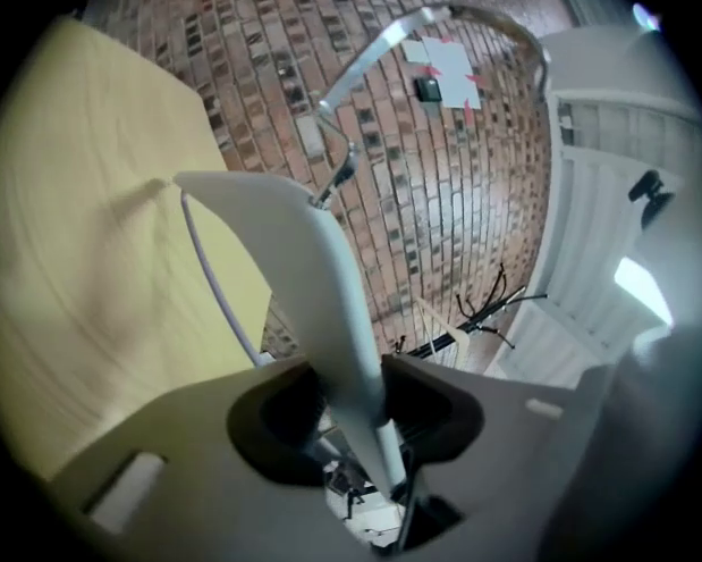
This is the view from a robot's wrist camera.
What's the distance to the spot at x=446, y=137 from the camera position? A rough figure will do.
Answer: 44 cm.
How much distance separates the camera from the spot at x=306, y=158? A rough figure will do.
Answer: 41 cm.
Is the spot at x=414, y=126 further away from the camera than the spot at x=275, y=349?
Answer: No.
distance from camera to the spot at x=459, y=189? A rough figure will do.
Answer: 56 cm.
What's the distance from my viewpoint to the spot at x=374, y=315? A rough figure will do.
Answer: 80 cm.
